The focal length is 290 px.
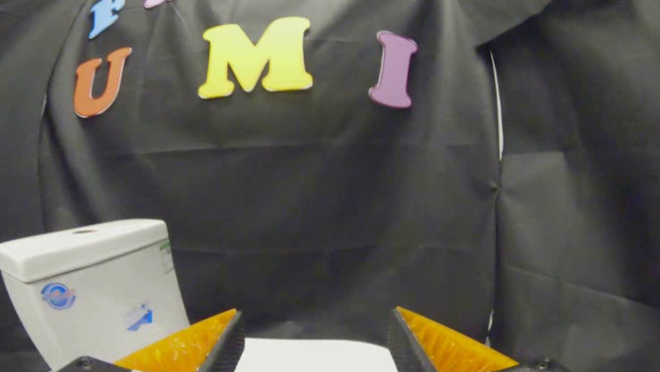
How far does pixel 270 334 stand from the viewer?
1070 mm

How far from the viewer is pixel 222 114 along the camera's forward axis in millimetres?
930

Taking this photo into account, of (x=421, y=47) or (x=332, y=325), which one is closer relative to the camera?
(x=421, y=47)

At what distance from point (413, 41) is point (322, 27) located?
33.2 cm

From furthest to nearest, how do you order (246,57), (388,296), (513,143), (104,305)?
1. (388,296)
2. (246,57)
3. (513,143)
4. (104,305)

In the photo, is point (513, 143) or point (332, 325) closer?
point (513, 143)

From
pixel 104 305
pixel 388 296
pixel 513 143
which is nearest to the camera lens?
pixel 104 305

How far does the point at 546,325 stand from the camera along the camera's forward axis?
0.532 m

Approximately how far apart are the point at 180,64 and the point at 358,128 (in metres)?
0.733

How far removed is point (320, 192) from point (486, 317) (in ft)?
2.951

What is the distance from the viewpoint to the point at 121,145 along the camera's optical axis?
3.003ft

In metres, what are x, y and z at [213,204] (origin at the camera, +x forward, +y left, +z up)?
(0.979, 0.418, -0.072)

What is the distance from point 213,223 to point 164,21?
101.3cm

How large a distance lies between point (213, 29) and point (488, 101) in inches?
40.64

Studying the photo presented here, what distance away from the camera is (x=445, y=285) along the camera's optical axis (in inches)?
38.19

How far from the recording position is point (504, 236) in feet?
2.638

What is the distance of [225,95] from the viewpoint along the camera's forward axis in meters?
0.918

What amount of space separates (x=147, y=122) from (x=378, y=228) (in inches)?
38.94

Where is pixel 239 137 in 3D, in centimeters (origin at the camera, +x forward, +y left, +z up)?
(94.7, 30.9, 19.5)

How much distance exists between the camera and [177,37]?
0.876 metres

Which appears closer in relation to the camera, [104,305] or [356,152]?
[104,305]

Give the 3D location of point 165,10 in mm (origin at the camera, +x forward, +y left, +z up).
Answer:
(853, 700, 896)

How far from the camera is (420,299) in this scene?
1.006 meters
